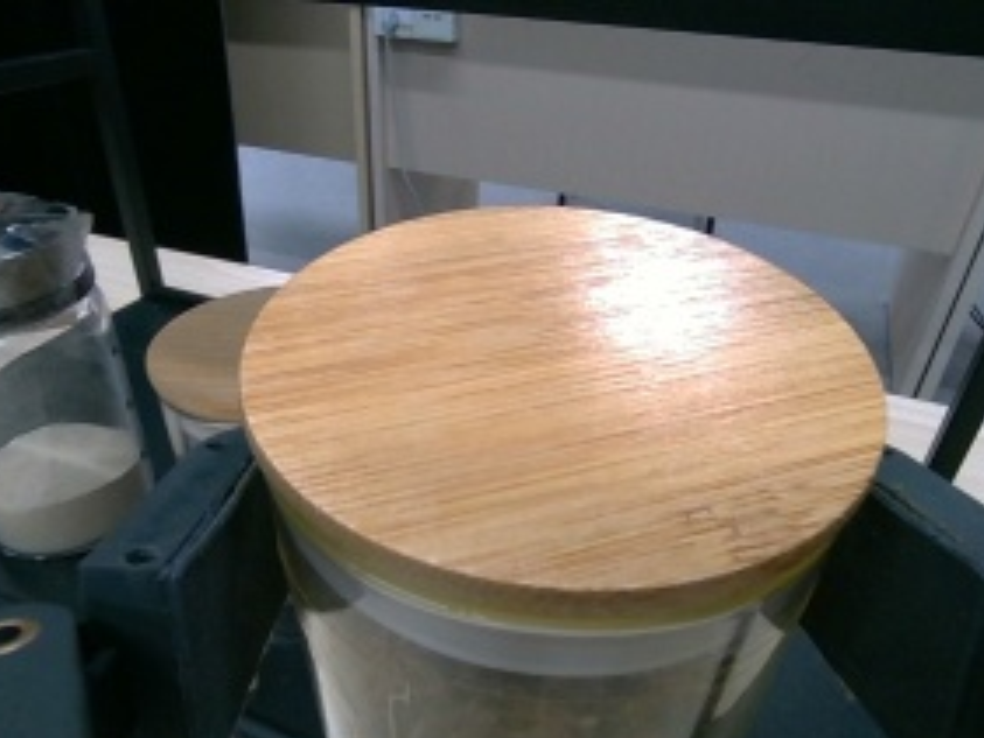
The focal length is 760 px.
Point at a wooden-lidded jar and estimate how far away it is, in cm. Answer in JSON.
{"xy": [565, 400], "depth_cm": 6.5}
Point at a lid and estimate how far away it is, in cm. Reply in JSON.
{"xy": [201, 341], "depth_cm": 20.4}
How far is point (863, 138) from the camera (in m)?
1.321
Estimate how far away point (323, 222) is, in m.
2.278
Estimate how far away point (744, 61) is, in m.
1.322
